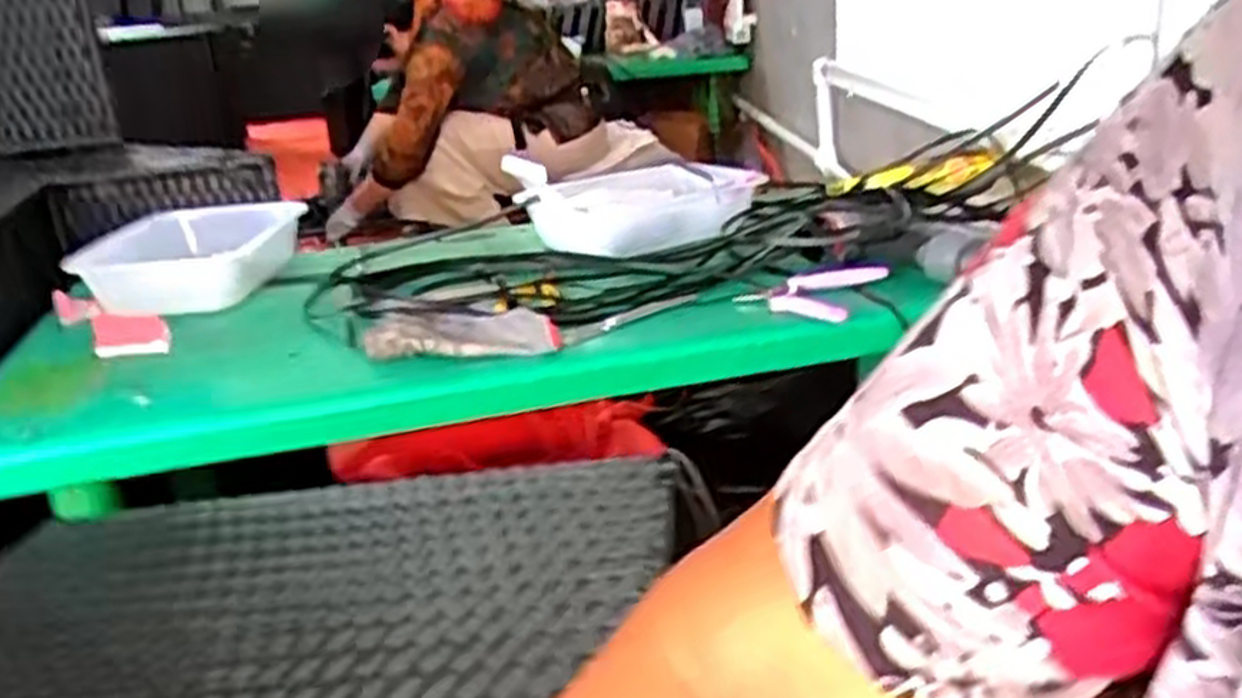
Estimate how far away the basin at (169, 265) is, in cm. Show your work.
Opposite edges: (61, 268), (297, 248)
Physical size ~ 28.7 cm
Size in the image = sqrt((297 - 61)**2 + (268 - 248)**2) = 237 px
Focal length ~ 1050 px
Depth = focal length * physical size / size in the image = 1050 * 28.7 / 237 = 127.2 cm
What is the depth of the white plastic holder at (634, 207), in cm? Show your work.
Opposite edges: (502, 168), (766, 180)
Physical size ~ 33.6 cm
Size in the image = sqrt((766 - 502)**2 + (180 - 168)**2) = 264 px
Depth = focal length * physical size / size in the image = 1050 * 33.6 / 264 = 133.6 cm
